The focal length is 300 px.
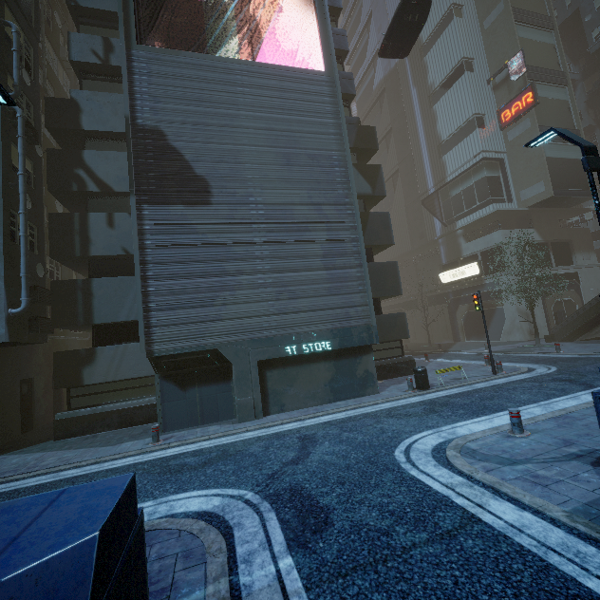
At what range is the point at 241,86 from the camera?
13.3 metres

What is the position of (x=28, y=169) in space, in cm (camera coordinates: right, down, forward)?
(-1205, -577, 1347)

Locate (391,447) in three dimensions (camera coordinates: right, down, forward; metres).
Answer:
(2.24, 3.62, 7.42)

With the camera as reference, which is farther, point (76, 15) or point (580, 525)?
point (76, 15)

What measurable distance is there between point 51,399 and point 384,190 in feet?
72.6

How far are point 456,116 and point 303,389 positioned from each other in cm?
3331

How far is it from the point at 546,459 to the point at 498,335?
2686 centimetres

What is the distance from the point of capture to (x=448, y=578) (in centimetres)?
351

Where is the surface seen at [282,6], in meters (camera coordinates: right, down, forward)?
(-1.62, -27.08, 28.12)

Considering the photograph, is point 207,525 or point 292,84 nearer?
point 207,525

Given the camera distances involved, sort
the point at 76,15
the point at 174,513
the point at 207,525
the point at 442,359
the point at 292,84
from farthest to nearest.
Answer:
1. the point at 442,359
2. the point at 76,15
3. the point at 292,84
4. the point at 174,513
5. the point at 207,525

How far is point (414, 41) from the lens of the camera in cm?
1873

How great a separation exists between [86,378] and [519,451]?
14915mm

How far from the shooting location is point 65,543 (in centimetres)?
170

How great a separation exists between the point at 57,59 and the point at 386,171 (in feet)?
120

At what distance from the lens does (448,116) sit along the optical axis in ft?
105

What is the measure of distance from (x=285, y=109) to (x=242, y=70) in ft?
7.94

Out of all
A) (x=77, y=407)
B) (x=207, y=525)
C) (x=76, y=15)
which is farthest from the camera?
(x=76, y=15)

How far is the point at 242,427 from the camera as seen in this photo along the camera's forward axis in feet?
34.8

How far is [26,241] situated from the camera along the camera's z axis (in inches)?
457

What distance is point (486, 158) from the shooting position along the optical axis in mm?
28895

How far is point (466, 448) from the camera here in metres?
6.85

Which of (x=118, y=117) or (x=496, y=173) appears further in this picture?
(x=496, y=173)
